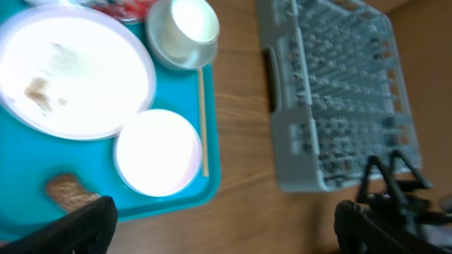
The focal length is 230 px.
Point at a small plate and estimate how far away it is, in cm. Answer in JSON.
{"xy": [203, 55], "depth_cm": 37.7}
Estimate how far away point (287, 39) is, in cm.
48.3
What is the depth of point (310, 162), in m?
0.430
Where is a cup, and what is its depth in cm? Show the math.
Position in the image: (191, 32)
Edge pixels: (162, 29), (219, 29)
Span in the image = 219 − 162 = 57 px
Actual span ≈ 8.6 cm
Depth = focal length × actual span / span in the image = 230 × 8.6 / 57 = 34.7 cm
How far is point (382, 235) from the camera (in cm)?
6.8
